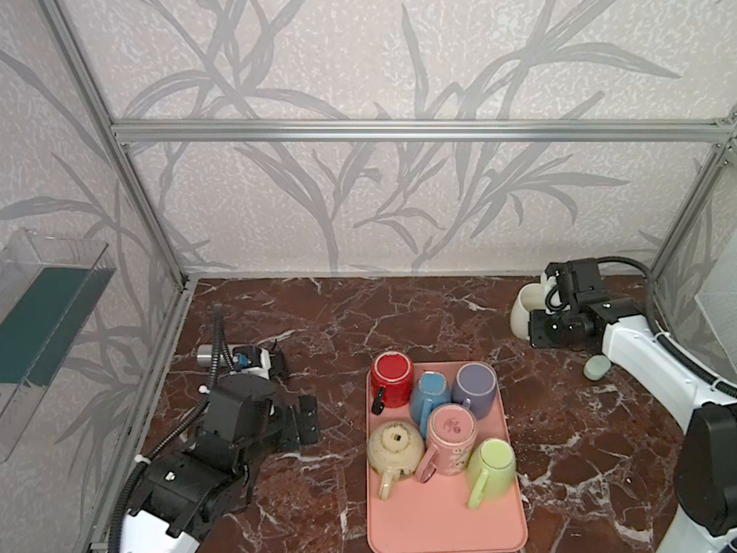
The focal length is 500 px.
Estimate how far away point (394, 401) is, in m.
0.993
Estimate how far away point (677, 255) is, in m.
1.196
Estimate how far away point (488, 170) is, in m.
1.068
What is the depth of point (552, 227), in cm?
118.6
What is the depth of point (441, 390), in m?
0.909
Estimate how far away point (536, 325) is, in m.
0.848
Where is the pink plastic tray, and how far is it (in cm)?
(494, 425), 98.2 cm
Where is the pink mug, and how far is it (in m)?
(452, 424), 0.856 m
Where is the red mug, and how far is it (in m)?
(392, 369), 0.961 m
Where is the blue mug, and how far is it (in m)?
(431, 388), 0.910 m
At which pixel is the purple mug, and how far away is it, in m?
(475, 381), 0.946 m
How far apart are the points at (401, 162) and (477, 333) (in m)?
0.408
